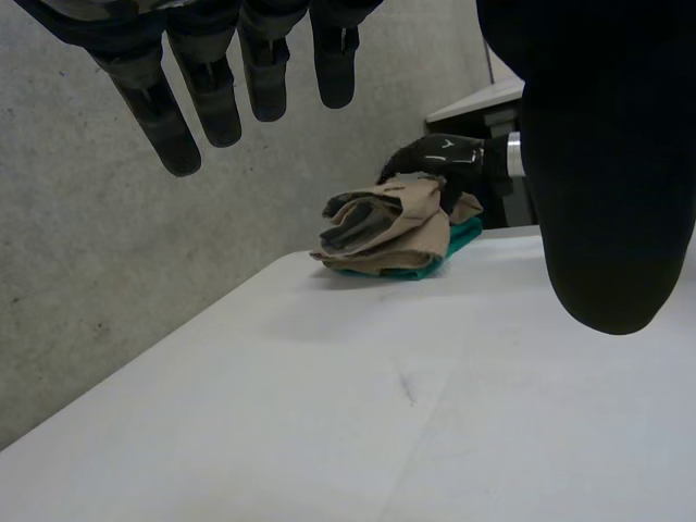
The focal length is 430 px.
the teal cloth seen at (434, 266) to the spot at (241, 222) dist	46 centimeters
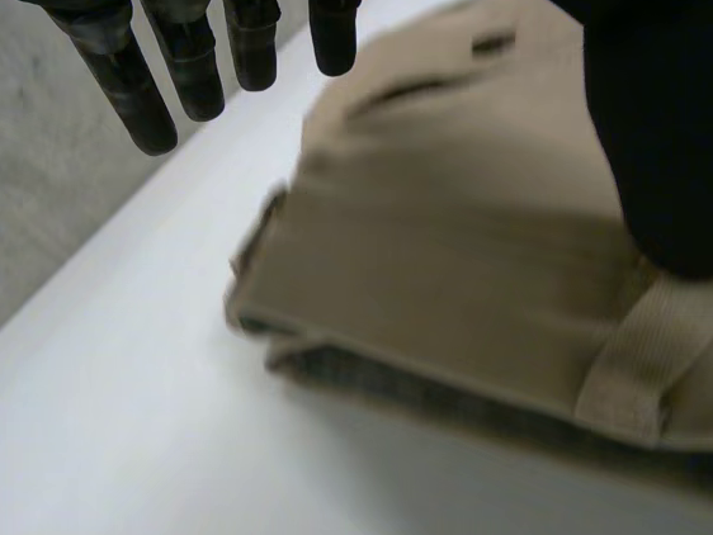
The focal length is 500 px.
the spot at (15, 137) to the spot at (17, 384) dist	28 centimeters
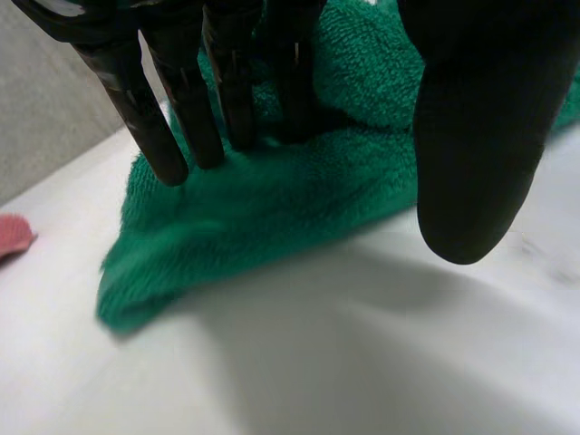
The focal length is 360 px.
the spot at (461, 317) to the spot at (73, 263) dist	26 centimeters
